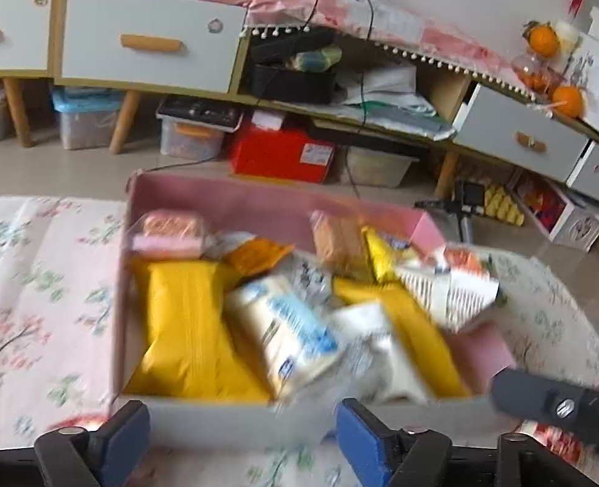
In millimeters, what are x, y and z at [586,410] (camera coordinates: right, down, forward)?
(90, 47, 114)

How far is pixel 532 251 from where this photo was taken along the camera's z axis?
4.211 ft

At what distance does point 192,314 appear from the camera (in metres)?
0.224

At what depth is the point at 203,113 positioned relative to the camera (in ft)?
3.224

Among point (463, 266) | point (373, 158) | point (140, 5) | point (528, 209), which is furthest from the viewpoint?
point (528, 209)

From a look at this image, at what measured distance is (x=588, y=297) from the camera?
1.221m

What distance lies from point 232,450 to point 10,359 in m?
0.139

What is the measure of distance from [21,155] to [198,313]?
3.044 feet

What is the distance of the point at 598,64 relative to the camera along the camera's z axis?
3.683ft

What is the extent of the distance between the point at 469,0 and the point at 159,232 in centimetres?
127.9

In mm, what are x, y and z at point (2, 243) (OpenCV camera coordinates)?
(-214, -6, 285)

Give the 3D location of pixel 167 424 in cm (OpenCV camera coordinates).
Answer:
(-5.9, 8.2, 19.1)

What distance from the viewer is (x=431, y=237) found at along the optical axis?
386mm

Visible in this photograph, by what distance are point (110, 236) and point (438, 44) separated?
3.073ft

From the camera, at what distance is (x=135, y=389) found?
0.196 metres

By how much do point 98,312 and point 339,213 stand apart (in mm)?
207

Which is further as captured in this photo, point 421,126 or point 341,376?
point 421,126

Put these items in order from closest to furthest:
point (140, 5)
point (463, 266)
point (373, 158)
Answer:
point (463, 266) → point (140, 5) → point (373, 158)

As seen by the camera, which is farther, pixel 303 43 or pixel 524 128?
pixel 524 128

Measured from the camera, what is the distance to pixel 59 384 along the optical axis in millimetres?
221

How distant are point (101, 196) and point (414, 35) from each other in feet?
2.538

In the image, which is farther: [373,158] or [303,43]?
[373,158]

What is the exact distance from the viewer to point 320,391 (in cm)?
20.7
